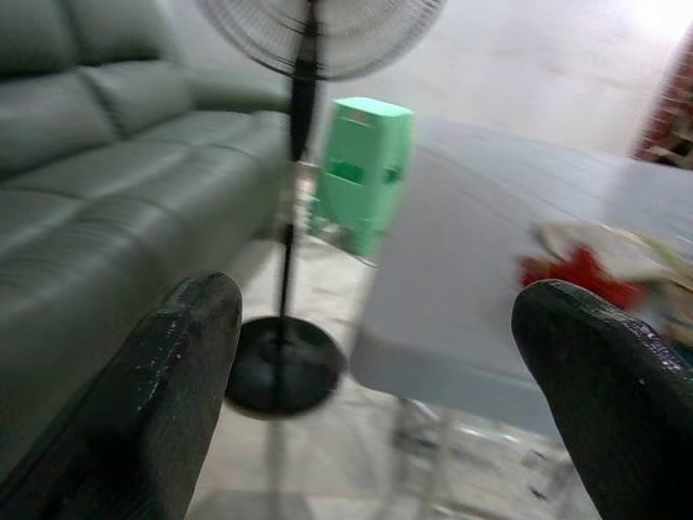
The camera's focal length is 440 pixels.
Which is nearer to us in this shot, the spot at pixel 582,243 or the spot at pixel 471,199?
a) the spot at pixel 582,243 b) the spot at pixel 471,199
a
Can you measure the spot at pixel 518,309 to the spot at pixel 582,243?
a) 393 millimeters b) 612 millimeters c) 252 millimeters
a
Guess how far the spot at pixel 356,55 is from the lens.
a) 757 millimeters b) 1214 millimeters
a
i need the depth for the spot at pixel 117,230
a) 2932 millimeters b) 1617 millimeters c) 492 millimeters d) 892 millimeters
d
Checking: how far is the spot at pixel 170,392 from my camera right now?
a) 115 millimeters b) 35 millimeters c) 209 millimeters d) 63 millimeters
d
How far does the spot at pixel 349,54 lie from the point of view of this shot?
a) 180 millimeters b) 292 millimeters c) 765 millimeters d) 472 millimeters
c
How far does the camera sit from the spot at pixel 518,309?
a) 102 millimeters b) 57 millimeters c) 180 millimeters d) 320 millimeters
a
